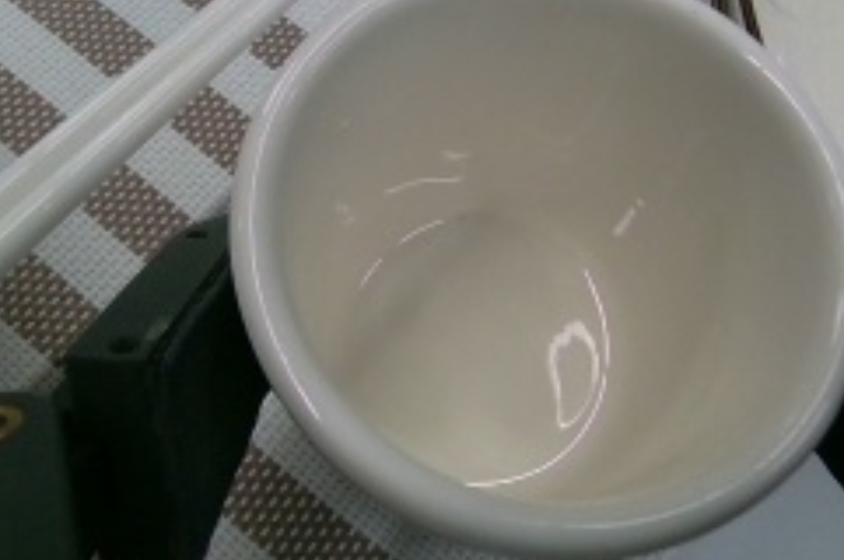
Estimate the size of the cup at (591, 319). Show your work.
Physical size ≈ 6.3 cm
Edges: (363, 0), (731, 516)
Size in the image = √((731 - 363)² + (516 - 0)²) = 634 px
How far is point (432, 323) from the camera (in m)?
0.112
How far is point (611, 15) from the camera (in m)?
0.089
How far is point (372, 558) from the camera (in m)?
0.124
